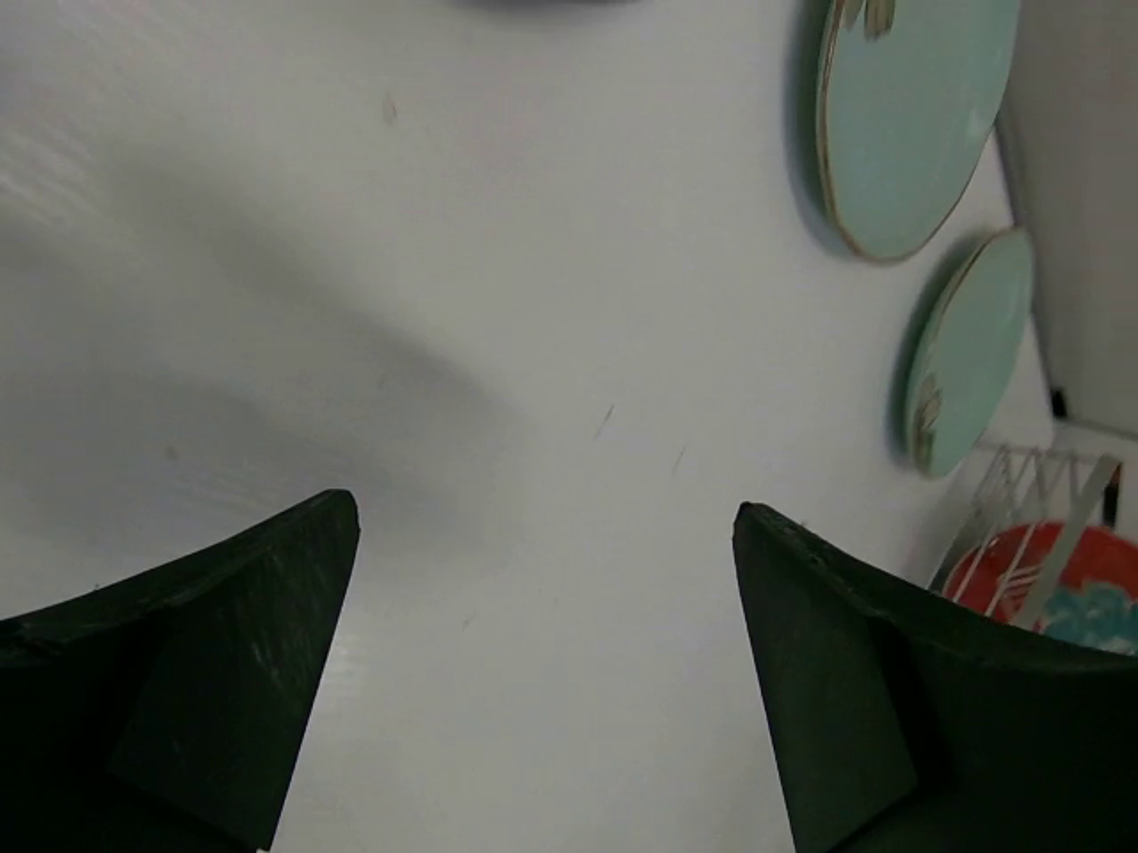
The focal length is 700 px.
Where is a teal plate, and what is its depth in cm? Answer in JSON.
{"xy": [966, 356], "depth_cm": 56.2}
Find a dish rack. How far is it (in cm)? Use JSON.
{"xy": [1028, 487], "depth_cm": 75.8}
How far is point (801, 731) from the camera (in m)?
0.106
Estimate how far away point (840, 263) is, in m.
0.397
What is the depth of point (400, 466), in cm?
24.3
